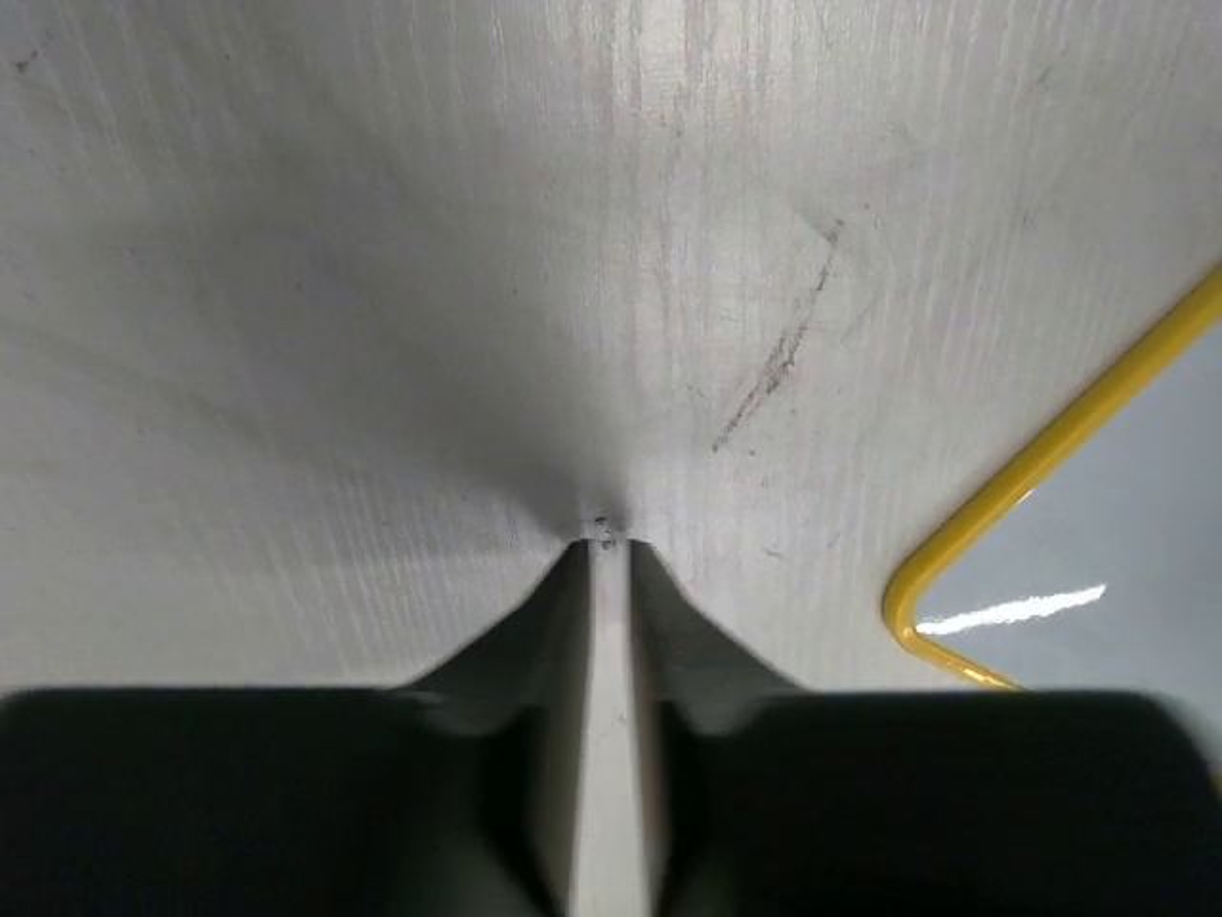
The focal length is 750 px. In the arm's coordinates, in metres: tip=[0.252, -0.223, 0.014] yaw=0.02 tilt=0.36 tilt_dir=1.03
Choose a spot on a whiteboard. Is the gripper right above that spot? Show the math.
Whiteboard: at (1137, 526)
Where the gripper would land: (601, 536)
Gap right in the picture ≈ 0.137 m
Gap up in the picture ≈ -0.018 m
Picture right, in the arm's axes = (cos(yaw), sin(yaw)) = (cos(0.02), sin(0.02)) = (1.000, 0.020)
Picture up, in the arm's axes = (-sin(yaw), cos(yaw)) = (-0.020, 1.000)
Move = gap right * picture right + gap up * picture up = 0.137 * (1.000, 0.020) + (-0.018) * (-0.020, 1.000) = (0.137, -0.015) m
New position = tip + move = (0.252, -0.223) + (0.137, -0.015) = (0.389, -0.238) m
Length of the move = sqrt(0.137^2 + (-0.015)^2) = 0.138 m
Lined up (within 0.02 m)? 0.138 >= 0.02, so no
